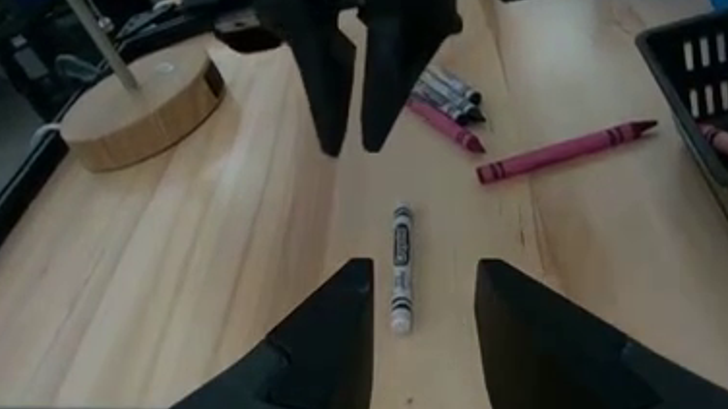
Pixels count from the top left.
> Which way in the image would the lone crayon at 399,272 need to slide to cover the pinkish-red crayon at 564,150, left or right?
right
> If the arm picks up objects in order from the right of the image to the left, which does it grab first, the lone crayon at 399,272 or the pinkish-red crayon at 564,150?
the pinkish-red crayon
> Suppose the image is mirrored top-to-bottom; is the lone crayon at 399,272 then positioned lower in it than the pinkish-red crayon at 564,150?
no
